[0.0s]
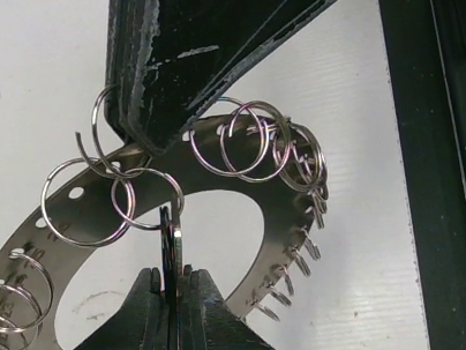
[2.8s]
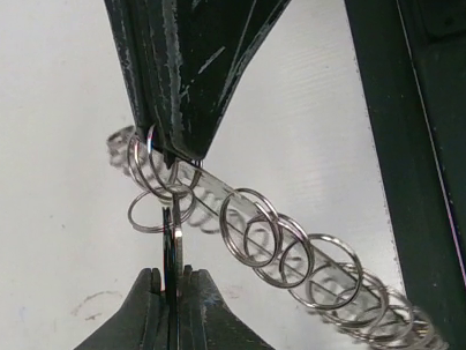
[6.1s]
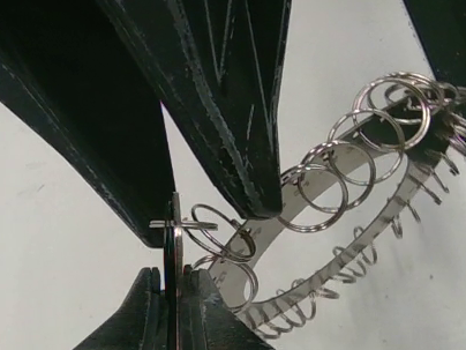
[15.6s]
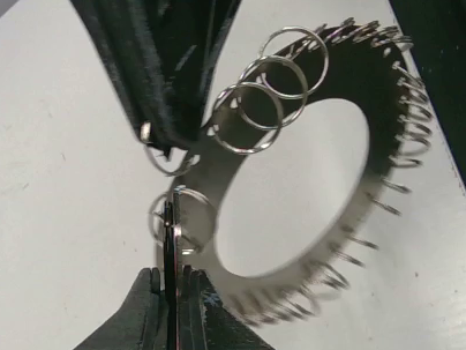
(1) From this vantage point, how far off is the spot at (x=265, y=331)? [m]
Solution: About 0.352 m.
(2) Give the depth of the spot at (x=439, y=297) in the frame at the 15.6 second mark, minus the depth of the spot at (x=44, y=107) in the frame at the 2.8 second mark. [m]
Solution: -0.174 m.
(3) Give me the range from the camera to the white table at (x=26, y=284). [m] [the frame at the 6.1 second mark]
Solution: About 0.534 m.
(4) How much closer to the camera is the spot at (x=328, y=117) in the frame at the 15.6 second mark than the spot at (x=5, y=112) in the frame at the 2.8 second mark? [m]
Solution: 0.111 m.
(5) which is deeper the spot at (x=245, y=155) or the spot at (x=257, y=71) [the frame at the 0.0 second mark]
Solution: The spot at (x=257, y=71).
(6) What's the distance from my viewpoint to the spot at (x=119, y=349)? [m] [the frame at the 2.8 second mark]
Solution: About 0.081 m.
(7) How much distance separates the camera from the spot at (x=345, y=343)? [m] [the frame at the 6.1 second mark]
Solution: About 0.328 m.
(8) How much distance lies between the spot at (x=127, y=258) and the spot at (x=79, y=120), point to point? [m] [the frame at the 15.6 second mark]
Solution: About 0.179 m.
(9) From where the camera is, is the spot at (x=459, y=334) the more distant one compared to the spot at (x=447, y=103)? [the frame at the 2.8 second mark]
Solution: Nope.
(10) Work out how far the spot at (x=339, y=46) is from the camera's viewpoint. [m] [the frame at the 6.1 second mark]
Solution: About 0.399 m.
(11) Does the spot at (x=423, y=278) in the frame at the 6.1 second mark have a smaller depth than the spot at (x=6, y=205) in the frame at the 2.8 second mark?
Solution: Yep.
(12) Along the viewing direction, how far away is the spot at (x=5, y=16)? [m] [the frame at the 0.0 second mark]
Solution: About 0.505 m.
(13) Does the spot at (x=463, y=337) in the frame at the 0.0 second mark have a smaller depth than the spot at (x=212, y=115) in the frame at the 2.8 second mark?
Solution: Nope.
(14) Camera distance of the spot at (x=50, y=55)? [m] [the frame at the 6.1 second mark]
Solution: About 0.137 m.
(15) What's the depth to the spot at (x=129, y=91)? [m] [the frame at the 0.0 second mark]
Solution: About 0.115 m.
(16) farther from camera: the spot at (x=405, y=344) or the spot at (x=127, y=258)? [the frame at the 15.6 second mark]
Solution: The spot at (x=127, y=258).
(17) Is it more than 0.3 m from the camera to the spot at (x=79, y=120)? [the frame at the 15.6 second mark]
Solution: Yep.
